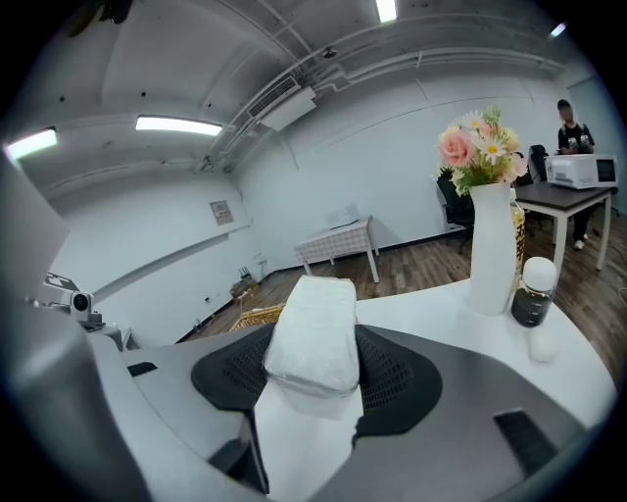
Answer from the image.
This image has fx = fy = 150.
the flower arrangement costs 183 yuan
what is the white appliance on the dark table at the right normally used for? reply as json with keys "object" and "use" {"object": "microwave", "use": "heating food"}
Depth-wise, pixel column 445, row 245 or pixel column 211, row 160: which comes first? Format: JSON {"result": "pixel column 445, row 245"}
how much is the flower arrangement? 183 yuan
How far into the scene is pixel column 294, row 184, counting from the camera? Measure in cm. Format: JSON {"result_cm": 277}
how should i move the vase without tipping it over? grip its body firmly, keep it upright
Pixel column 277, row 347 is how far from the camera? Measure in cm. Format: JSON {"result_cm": 8}
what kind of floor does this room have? it has a brown wood-look floor.
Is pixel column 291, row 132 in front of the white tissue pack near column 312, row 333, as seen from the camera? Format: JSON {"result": false}
